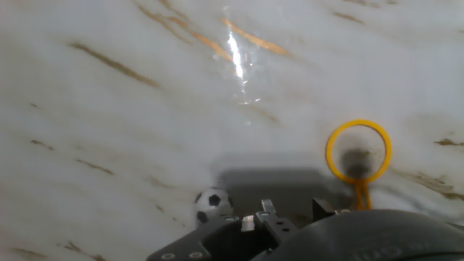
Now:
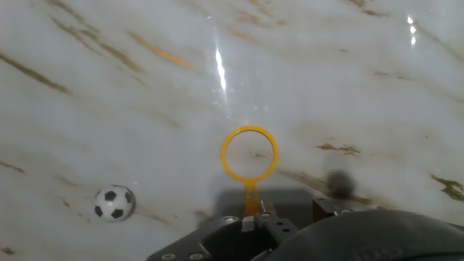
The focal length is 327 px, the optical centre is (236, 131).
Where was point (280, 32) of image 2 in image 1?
[393, 12]
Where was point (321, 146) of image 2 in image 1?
[440, 142]
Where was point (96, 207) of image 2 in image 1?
[199, 213]
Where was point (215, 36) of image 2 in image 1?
[318, 20]
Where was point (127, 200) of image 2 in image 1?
[230, 204]
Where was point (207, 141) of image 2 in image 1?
[309, 137]
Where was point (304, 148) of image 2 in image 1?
[421, 144]
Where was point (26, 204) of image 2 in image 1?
[116, 209]
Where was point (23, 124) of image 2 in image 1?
[111, 123]
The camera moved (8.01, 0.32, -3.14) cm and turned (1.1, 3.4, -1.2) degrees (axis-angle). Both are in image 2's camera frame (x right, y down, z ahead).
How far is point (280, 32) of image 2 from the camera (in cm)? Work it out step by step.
In image 1: (393, 12)
Lens distortion: small
Corrected for the turn = (393, 12) rotated by (-1.1, -3.4, 1.2) degrees = (371, 25)
Disparity in x = 371 − 280 = 91 px
Pixels from centre = 371 − 236 = 135 px
Depth = (focal length × move right − pixels from centre × move ahead) / disparity = (327 × 8.01 − 135 × (-3.14)) / 91 = (2619.27 − (-423.9)) / 91 = 3043.17 / 91 = 33.4 cm
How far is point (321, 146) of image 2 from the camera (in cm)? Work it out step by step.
In image 1: (440, 142)
Lens distortion: small
Corrected for the turn = (440, 142) rotated by (-1.1, -3.4, 1.2) degrees = (414, 152)
Disparity in x = 414 − 321 = 93 px
Pixels from centre = 414 − 236 = 178 px
Depth = (focal length × move right − pixels from centre × move ahead) / disparity = (327 × 8.01 − 178 × (-3.14)) / 93 = (2619.27 − (-558.92)) / 93 = 3178.19 / 93 = 34.2 cm
